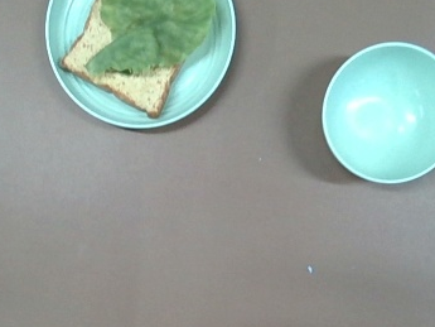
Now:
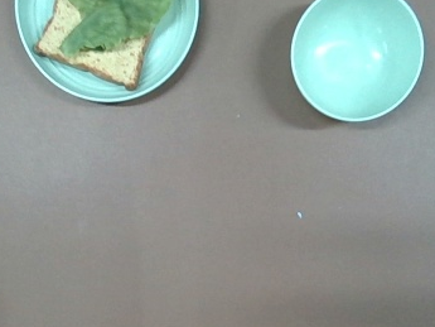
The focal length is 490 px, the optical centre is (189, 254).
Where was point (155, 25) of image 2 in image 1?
[187, 56]
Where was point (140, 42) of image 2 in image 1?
[169, 71]
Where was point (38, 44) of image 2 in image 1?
[64, 59]
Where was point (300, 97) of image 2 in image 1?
[326, 149]
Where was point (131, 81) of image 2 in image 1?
[154, 109]
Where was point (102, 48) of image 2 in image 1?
[129, 72]
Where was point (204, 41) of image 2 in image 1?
[235, 79]
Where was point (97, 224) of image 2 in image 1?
[99, 250]
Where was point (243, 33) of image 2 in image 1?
[276, 76]
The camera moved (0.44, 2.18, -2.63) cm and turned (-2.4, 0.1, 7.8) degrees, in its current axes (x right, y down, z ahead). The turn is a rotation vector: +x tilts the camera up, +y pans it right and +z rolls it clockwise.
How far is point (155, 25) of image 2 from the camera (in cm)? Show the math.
Same point in image 1: (187, 56)
Lens distortion: small
With the camera's turn undone = (187, 56) rotated by (2.4, -0.1, -7.8) degrees = (157, 34)
Shift in y = 34 − 25 = 9 px, too small to triangulate
Depth ≈ 52.2 cm
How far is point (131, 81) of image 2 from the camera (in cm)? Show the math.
Same point in image 1: (154, 109)
Lens distortion: small
With the camera's turn undone = (154, 109) rotated by (2.4, -0.1, -7.8) degrees = (132, 93)
Shift in y = 93 − 81 = 12 px
Pixels from centre = 93 − 254 = -161 px
Depth = (focal length × move down − pixels from centre × move ahead) ÷ shift = (490 × 2.18 − (-161) × (-2.63)) ÷ 12 = (1068.2 − 423.43) ÷ 12 = 644.77 ÷ 12 = 53.7 cm
